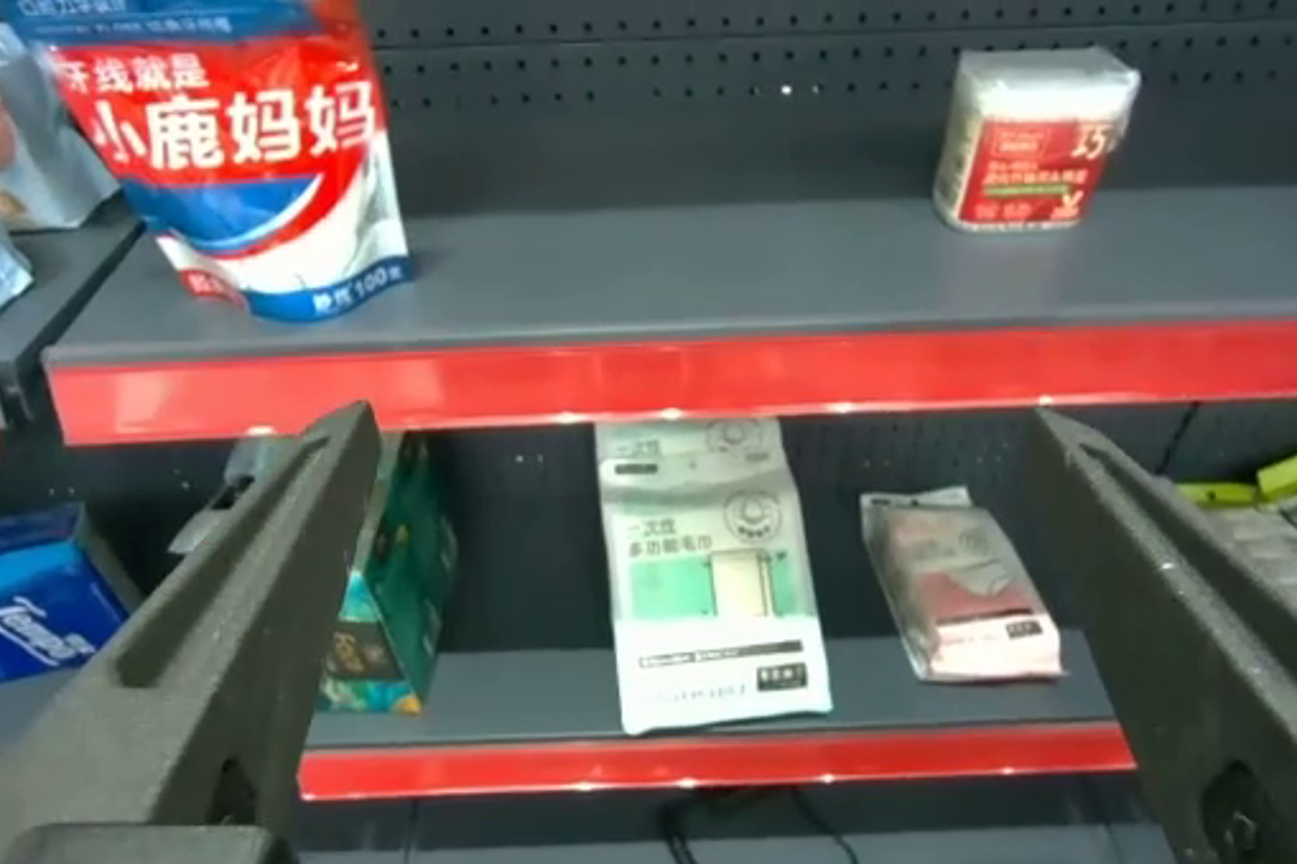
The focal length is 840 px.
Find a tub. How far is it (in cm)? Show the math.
Position in the image: (1033, 141)
Edges: (1037, 49), (1037, 228)
Span in pixels = 228 - 49 = 179 px
Actual span ≈ 9.7 cm
Depth = focal length · actual span / span in pixels = 840 · 9.7 / 179 = 45.5 cm
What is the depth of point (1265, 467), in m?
0.918
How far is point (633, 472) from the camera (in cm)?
77.2
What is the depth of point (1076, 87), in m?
0.437
